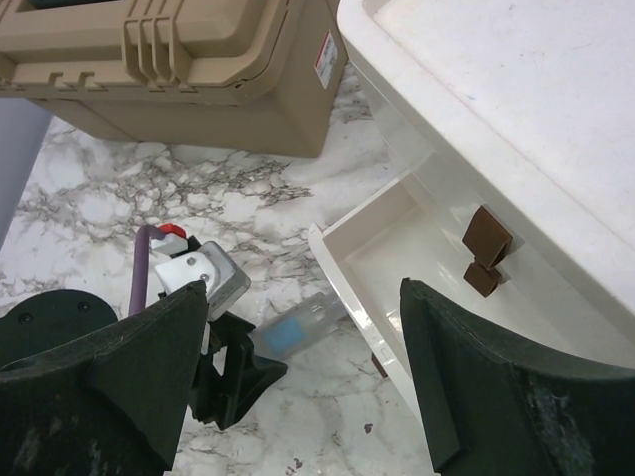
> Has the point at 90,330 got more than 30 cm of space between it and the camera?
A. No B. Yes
A
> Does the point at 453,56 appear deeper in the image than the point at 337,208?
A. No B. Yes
A
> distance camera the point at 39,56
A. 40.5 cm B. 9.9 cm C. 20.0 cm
A
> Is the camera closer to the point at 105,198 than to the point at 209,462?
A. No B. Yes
A
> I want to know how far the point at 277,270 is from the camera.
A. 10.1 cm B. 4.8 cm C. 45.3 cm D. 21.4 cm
C
